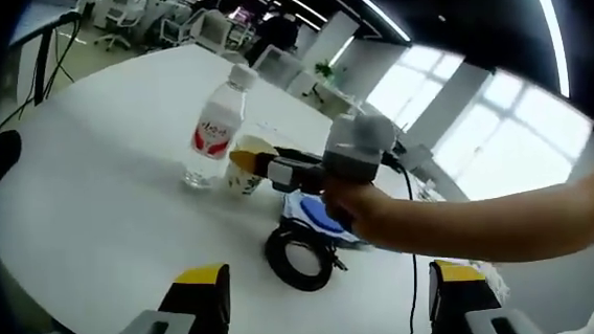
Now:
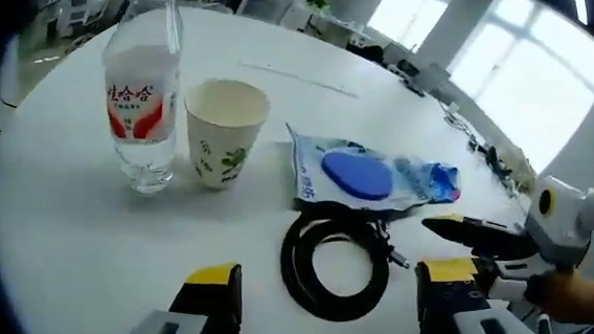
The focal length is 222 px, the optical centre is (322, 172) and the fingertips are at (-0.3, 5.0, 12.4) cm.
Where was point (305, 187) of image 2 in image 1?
[288, 211]
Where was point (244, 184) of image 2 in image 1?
[253, 199]
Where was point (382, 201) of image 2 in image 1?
[334, 232]
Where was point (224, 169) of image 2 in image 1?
[246, 186]
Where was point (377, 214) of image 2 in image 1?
[330, 238]
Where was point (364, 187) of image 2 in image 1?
[324, 221]
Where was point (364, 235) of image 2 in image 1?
[319, 248]
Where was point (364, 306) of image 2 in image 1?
[315, 285]
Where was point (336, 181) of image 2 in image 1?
[307, 213]
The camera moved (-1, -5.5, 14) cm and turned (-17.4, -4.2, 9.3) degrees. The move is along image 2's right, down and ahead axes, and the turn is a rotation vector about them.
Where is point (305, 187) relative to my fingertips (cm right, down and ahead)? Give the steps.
In image 1: (288, 211)
Lens distortion: small
Without the rotation = (288, 211) rotated by (17.4, 4.2, -9.3) degrees = (306, 147)
Parallax in y = 147 - 187 = -40 px
Pixels from centre = 147 - 172 = -25 px
Depth = (focal length * move down - pixels from centre * move ahead) / parallax = (222 * (-5.5) - (-25) * 14) / (-40) = (-1221 - (-350)) / (-40) = -871 / (-40) = 21.8 cm
Right of the camera = (x - centre x) * depth / focal length = (305 - 322) * 21.8 / 222 = -1.7 cm
Down from the camera = (y - centre y) * depth / focal length = (187 - 172) * 21.8 / 222 = 1.5 cm
Offset = (right, down, depth) - fingertips = (-1.7, 1.5, 21.8) - (-0.3, 5.0, 12.4) = (-1.4, -3.5, 9.4) cm
Between the fingers? no
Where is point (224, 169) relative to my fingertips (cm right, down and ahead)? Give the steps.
In image 1: (246, 186)
Lens distortion: too large to triangulate
Depth: about 16.8 cm
Right of the camera: about -8.0 cm
Down from the camera: about -0.3 cm
Offset = (right, down, depth) - fingertips = (-8.0, -0.3, 16.8) - (-0.3, 5.0, 12.4) = (-7.7, -5.3, 4.4) cm
Between the fingers? no
